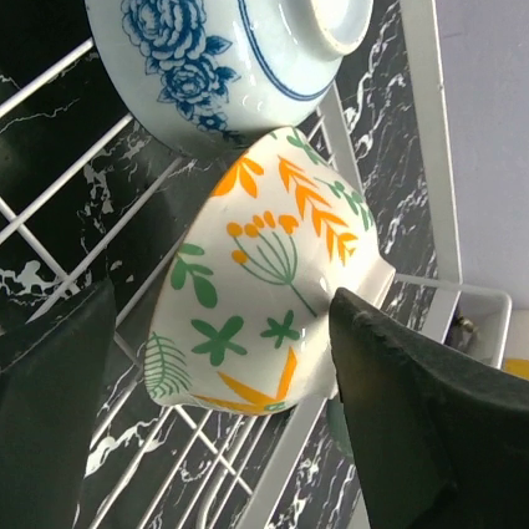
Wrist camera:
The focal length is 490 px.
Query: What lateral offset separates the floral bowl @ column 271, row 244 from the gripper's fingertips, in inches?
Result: right: 0.6 in
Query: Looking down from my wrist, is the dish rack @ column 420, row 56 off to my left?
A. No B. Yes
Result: A. No
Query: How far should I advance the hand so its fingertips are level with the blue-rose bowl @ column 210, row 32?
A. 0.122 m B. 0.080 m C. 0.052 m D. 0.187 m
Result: C. 0.052 m
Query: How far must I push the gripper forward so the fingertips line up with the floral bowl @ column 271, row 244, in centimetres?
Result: 0.9 cm
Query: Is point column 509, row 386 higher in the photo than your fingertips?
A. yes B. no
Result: B. no
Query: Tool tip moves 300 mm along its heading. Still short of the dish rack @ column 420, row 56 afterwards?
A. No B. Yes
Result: A. No
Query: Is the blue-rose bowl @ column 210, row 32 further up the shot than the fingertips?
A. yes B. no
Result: A. yes
